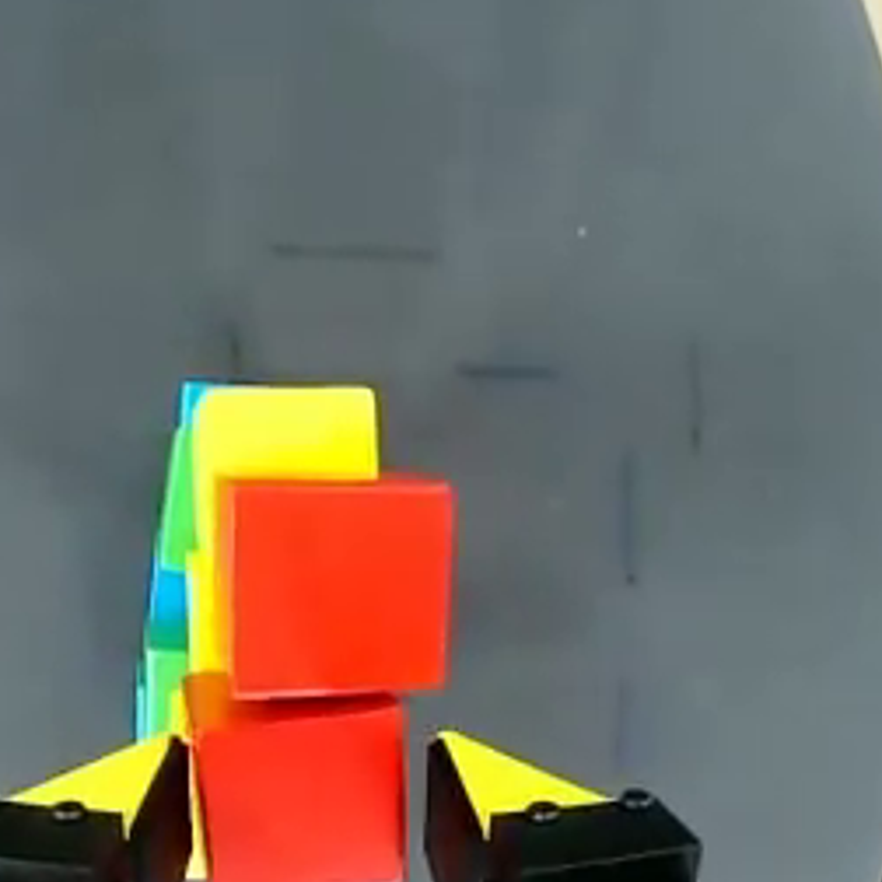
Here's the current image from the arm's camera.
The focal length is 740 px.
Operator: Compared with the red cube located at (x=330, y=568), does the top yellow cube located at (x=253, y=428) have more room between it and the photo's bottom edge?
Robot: yes
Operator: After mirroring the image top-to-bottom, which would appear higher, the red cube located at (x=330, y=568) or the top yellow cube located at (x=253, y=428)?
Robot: the red cube
